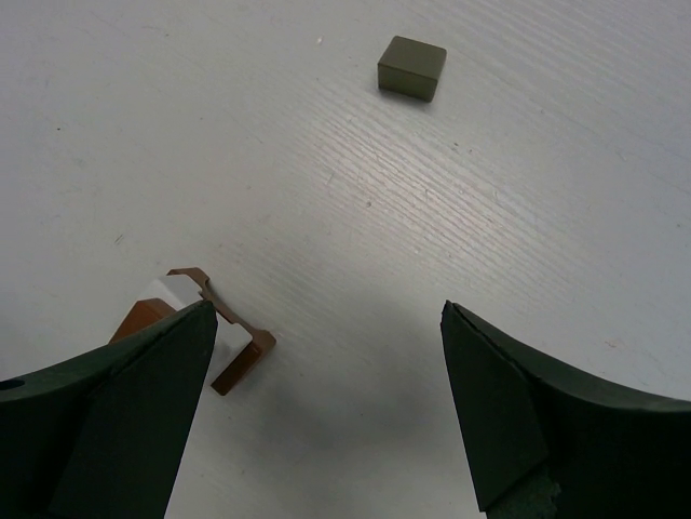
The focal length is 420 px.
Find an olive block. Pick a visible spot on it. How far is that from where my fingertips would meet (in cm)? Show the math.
Where the fingertips would meet: at (327, 313), depth ~ 14.9 cm
Olive block: at (411, 64), depth ~ 19.9 cm
Ahead = object depth - fingertip depth = 19.9 - 14.9 = 5.0 cm
Right of the fingertips ~ 3.8 cm
Down from the fingertips ~ -11.2 cm
Distance = sqrt(ahead**2 + right**2 + down**2) = sqrt(5.0**2 + 3.8**2 + (-11.2)**2) = 12.8 cm
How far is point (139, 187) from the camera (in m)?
0.23
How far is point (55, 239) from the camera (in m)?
0.24
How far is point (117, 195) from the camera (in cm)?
23.3
